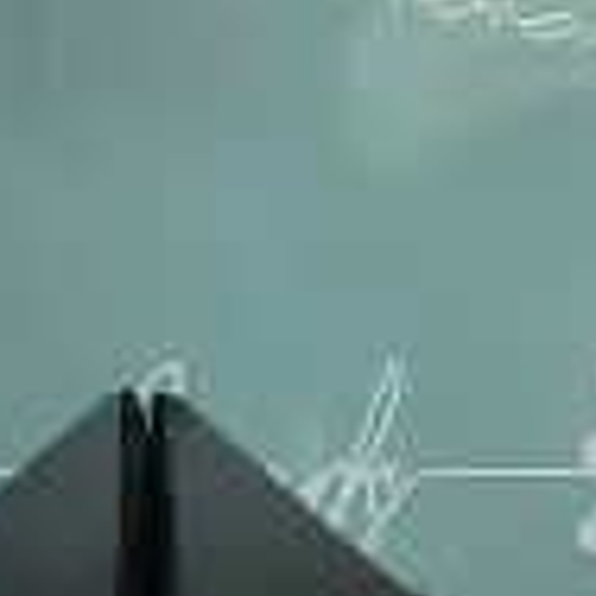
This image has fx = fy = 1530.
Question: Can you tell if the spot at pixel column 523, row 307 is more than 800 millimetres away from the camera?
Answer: No

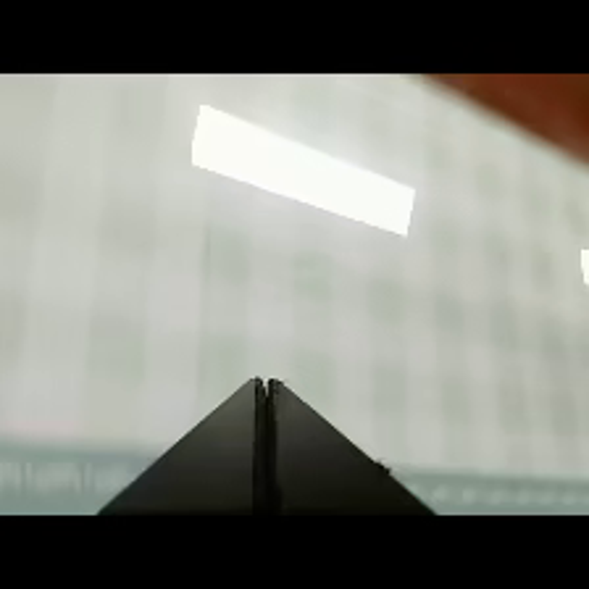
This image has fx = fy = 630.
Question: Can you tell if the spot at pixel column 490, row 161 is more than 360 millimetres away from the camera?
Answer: Yes

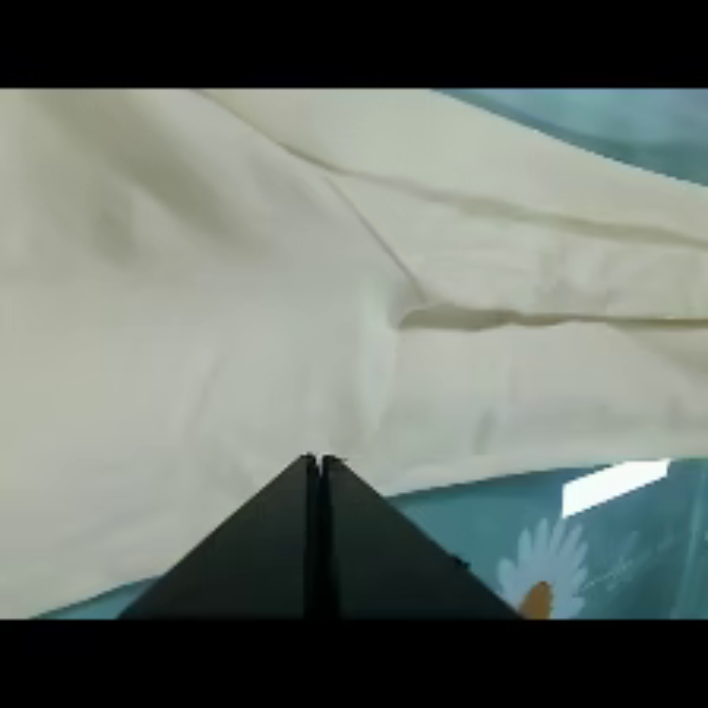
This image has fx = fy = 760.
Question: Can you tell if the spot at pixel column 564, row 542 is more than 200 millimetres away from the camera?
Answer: Yes

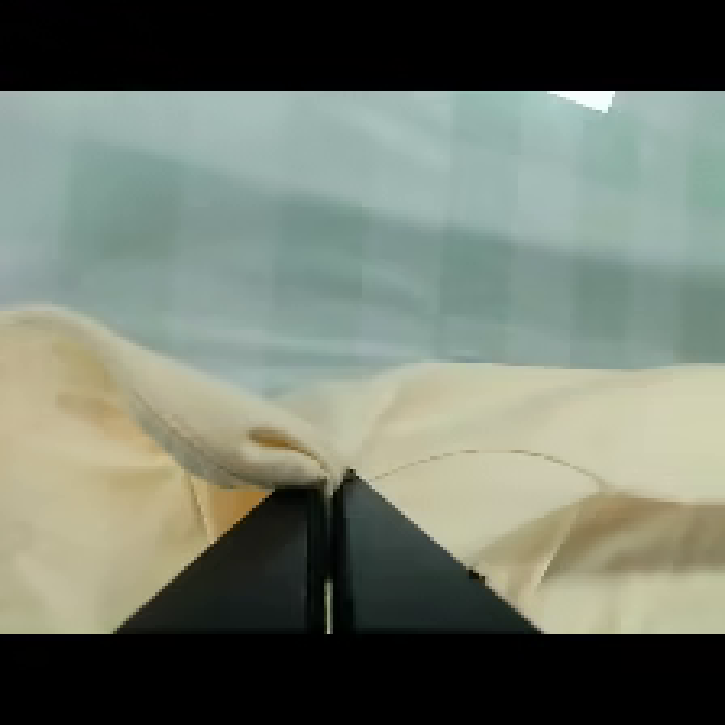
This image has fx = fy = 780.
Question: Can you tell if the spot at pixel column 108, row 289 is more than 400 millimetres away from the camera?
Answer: No

